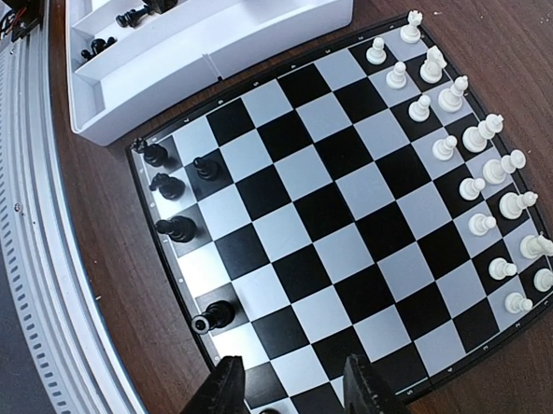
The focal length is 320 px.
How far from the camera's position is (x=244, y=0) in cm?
27.2

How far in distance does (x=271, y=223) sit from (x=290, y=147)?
0.184 ft

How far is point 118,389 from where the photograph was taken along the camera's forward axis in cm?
23.5

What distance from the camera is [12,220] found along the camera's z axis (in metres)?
0.281

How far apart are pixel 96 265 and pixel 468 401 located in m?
0.340

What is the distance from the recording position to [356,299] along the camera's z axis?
20.2 centimetres

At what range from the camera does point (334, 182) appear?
0.711 feet

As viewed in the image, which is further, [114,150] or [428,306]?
[114,150]

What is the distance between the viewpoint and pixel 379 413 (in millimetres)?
60

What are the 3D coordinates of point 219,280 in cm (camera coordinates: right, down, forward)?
(-4.0, 5.2, 21.9)

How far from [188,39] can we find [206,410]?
1.008ft

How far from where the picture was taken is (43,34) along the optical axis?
0.333 meters

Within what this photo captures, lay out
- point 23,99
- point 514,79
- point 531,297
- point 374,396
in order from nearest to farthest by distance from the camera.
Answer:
point 374,396
point 531,297
point 514,79
point 23,99

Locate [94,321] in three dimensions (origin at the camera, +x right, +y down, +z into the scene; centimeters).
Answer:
(-16.9, 10.5, 24.8)

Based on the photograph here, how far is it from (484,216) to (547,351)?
0.146 m

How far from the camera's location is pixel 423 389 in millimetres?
184

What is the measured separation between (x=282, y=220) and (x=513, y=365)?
0.227 metres

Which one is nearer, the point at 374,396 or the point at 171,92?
the point at 374,396

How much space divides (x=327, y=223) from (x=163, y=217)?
12.2 centimetres

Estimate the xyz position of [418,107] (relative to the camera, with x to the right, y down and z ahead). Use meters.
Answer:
(0.103, -0.073, 0.208)

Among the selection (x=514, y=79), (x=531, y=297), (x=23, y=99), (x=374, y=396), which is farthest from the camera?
(x=23, y=99)

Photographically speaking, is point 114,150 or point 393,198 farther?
point 114,150

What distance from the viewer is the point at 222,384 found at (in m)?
0.075
